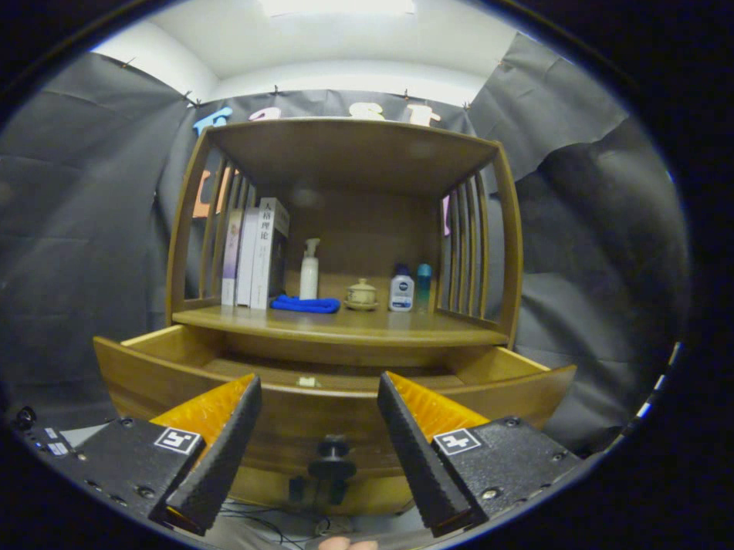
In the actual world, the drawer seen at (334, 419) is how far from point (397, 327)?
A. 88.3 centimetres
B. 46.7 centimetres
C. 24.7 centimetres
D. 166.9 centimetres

C

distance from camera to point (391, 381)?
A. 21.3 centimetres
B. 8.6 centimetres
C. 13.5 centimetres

C

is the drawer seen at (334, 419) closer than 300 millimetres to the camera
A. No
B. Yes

B

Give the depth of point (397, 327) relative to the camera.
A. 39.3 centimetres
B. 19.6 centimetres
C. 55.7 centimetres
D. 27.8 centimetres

A

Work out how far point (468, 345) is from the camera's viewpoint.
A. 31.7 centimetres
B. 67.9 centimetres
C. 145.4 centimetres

A

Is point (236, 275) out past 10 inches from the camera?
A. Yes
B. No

A

